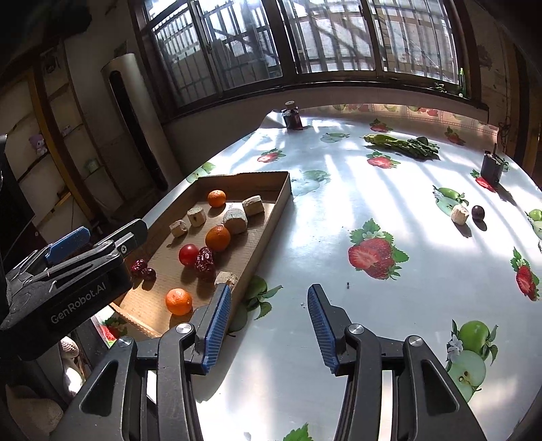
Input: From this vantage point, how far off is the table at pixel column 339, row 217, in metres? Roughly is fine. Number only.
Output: 0.28
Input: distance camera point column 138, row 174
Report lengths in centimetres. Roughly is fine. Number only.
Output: 168
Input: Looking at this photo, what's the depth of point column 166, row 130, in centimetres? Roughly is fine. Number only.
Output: 177
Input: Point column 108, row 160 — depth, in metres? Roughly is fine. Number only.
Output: 1.40
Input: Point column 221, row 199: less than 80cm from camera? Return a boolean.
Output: True
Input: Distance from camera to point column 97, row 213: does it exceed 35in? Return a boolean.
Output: True
